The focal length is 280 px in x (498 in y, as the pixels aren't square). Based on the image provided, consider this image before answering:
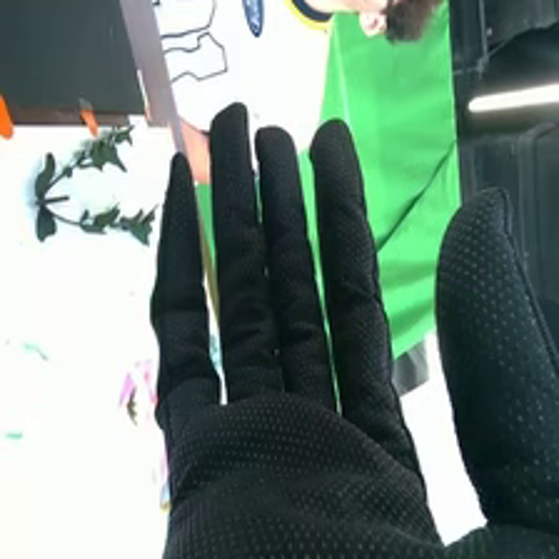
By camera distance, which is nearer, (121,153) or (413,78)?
(121,153)

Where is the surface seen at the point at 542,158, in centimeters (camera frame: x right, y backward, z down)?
(171.1, -183.7, -44.0)

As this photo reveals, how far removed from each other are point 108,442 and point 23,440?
0.161 feet

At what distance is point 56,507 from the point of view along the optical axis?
146mm

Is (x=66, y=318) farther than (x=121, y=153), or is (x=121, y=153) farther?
(x=121, y=153)

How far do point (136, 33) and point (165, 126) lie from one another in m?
0.070

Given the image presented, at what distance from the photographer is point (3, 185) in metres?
0.152

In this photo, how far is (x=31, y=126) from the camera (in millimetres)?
175

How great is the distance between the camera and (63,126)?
0.653 ft

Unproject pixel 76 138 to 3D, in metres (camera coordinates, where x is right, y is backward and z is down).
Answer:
(-0.153, -0.207, -0.058)

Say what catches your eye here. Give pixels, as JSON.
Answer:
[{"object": "leafy sprig", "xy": [103, 220]}, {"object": "pinkish flower", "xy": [136, 390]}]

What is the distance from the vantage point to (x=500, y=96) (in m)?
2.066

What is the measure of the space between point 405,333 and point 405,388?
3.151 m

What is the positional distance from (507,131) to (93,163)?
266.1 cm

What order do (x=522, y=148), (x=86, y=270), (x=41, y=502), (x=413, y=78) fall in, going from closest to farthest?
1. (x=41, y=502)
2. (x=86, y=270)
3. (x=413, y=78)
4. (x=522, y=148)

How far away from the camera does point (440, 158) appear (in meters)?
1.374

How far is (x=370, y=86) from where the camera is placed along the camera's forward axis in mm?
1263

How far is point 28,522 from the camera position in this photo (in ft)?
0.439
